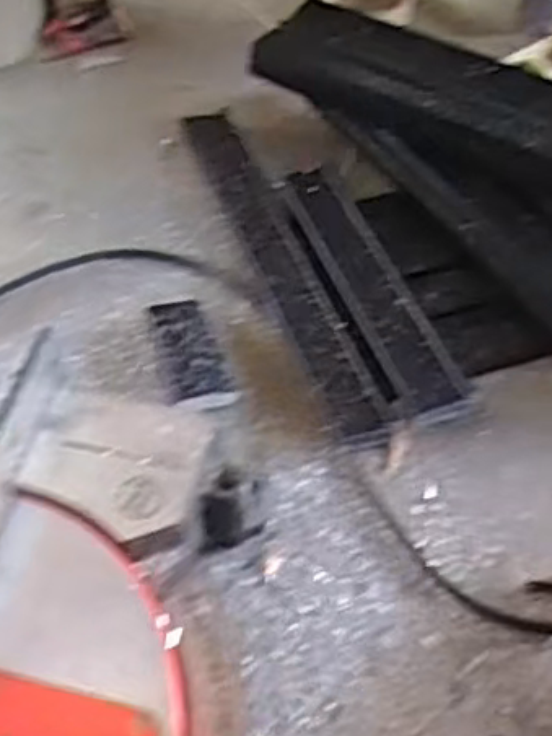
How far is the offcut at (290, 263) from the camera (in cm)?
82.7
